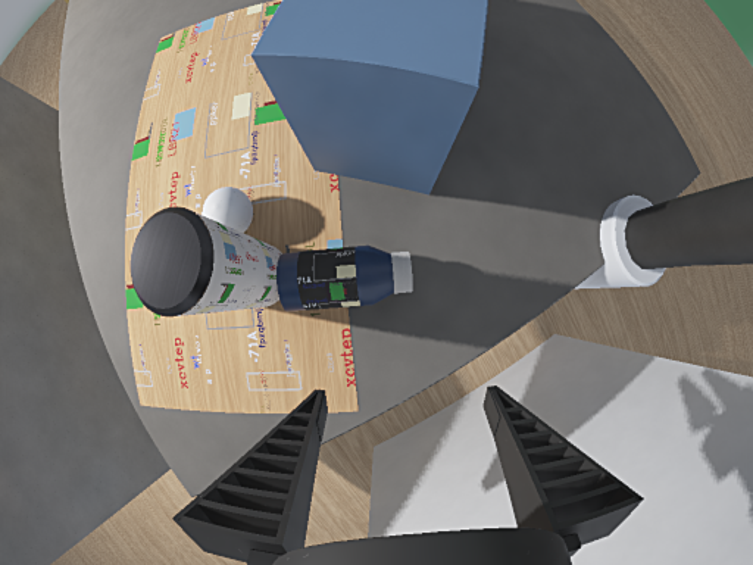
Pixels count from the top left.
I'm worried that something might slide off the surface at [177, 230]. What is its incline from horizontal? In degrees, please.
0
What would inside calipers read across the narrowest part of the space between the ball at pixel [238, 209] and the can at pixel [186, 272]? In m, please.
0.008
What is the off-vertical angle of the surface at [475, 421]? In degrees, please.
0
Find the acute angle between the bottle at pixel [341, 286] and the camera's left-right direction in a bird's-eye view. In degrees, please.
5
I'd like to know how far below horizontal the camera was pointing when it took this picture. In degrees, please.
88
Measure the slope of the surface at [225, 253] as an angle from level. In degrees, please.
90
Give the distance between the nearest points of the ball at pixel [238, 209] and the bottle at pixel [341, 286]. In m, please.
0.041
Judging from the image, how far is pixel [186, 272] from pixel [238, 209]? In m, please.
0.116
